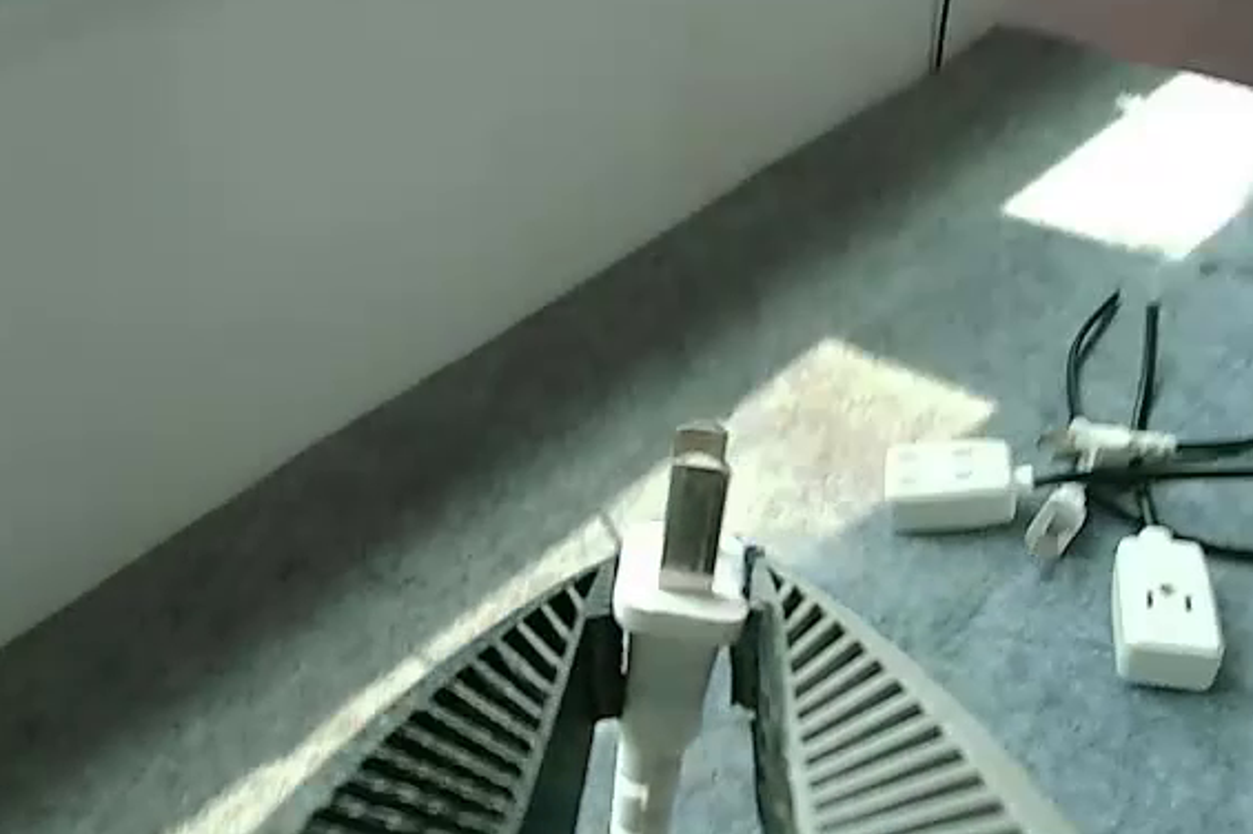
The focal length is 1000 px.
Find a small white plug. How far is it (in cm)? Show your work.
Position in the image: (963, 484)
Opposite edges: (885, 485), (1030, 485)
Size in the image = 1030 - 885 = 145 px
Actual size ≈ 5.5 cm
Depth = focal length * actual size / size in the image = 1000 * 5.5 / 145 = 37.9 cm
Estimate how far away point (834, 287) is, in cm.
51.5
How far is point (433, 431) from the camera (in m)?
0.482
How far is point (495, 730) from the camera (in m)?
0.103
